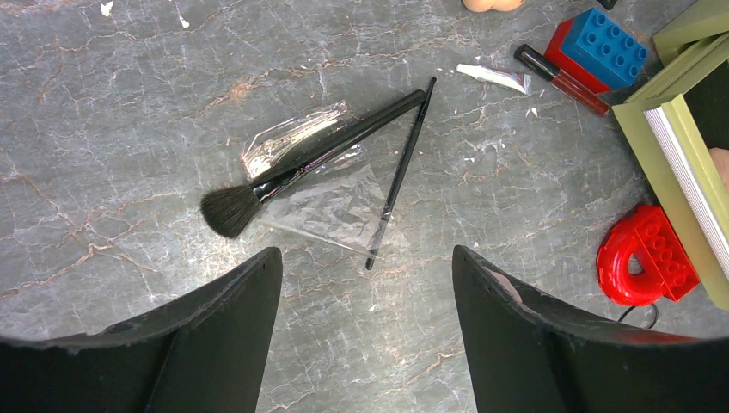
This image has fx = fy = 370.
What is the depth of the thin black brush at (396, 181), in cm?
29.9
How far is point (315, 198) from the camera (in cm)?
29.2
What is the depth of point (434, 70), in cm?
30.1
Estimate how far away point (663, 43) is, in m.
0.336
